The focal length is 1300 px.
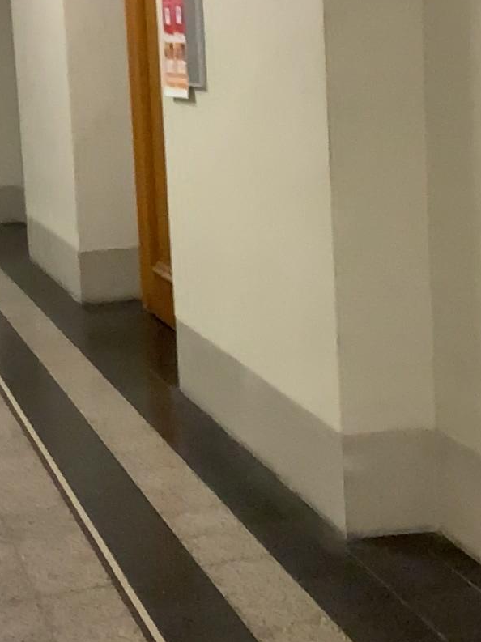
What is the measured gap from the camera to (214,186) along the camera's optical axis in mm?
4475

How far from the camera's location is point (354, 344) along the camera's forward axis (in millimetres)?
3629

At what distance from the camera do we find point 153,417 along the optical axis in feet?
16.1

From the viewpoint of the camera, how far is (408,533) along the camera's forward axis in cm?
371

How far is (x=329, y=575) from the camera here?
11.3ft

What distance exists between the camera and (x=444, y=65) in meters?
3.40

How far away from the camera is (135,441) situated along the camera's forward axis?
4636 millimetres

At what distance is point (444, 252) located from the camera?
140 inches

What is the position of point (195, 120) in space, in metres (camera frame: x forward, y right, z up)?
(4.61, -0.16, 0.72)

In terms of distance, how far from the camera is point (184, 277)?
4.98 m
